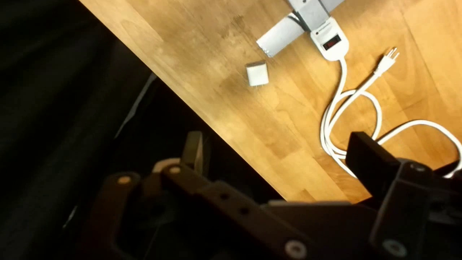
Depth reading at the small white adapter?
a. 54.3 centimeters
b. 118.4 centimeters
a
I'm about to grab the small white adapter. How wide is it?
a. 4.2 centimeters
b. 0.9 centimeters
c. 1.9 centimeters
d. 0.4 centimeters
a
